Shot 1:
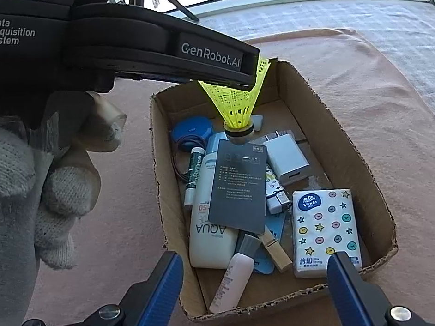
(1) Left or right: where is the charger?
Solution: Right.
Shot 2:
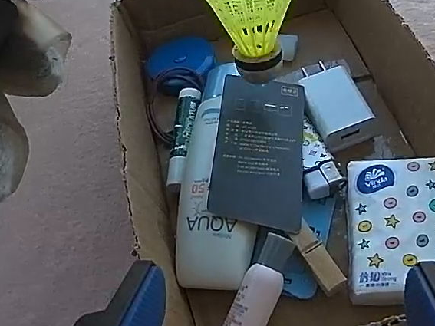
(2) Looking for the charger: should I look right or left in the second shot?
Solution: Right.
